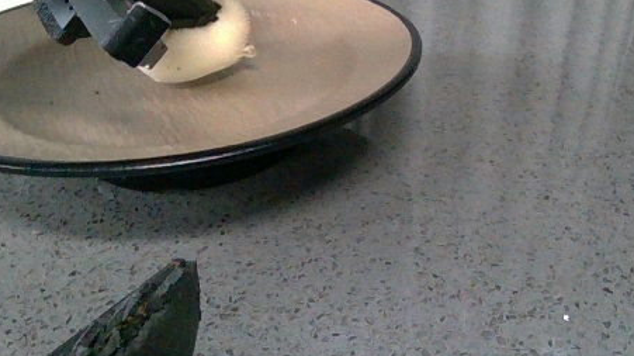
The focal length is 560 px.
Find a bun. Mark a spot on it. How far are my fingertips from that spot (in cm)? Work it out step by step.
Where the fingertips would meet: pixel (412, 277), depth ≈ 10.0 cm
Bun: pixel (207, 47), depth ≈ 27.5 cm
Forward = object depth - fingertip depth = 27.5 - 10.0 = 17.5 cm
Right of the fingertips ≈ -8.7 cm
Down from the fingertips ≈ -7.4 cm
Total distance = √(forward² + right² + down²) = √(17.5² + (-8.7)² + (-7.4)²) = 20.9 cm
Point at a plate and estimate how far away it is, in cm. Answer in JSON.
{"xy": [328, 34], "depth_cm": 31.7}
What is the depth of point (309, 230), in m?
0.22
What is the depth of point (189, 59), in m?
0.27
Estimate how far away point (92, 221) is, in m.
0.23
